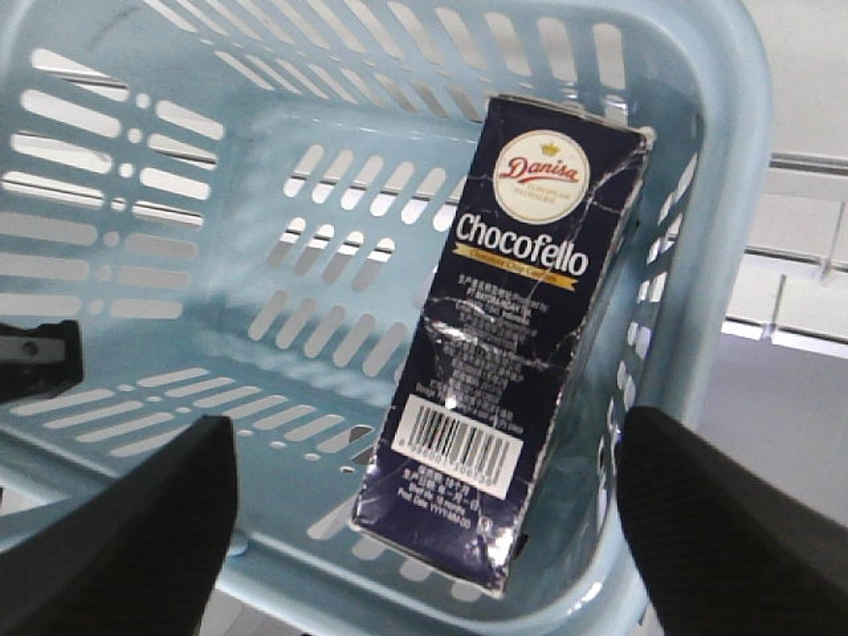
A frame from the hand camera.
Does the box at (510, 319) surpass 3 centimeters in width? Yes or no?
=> Yes
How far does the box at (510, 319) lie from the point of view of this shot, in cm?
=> I'd say 16.6 centimeters.
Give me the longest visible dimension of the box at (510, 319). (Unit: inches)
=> About 4.7 inches, I think.
